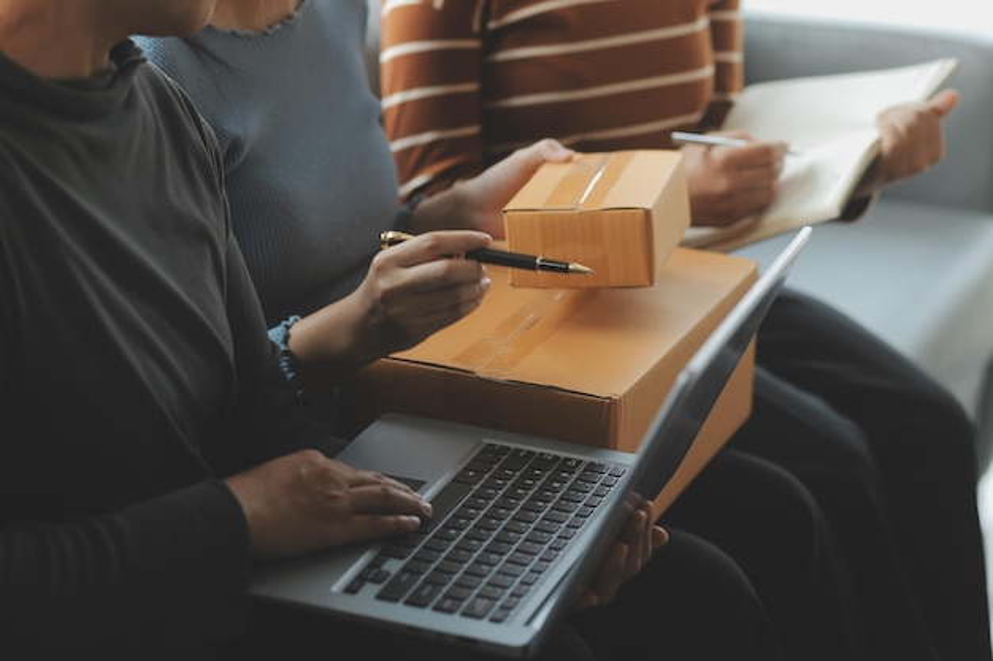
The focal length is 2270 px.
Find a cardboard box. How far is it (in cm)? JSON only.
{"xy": [570, 362], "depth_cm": 156.2}
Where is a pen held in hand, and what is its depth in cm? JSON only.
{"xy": [500, 257], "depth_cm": 148.6}
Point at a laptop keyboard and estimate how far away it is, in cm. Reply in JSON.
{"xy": [490, 531], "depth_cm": 140.6}
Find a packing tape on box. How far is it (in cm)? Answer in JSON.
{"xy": [522, 330], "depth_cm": 161.1}
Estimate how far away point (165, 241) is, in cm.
140.9
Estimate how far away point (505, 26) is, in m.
1.892
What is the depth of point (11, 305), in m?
1.288
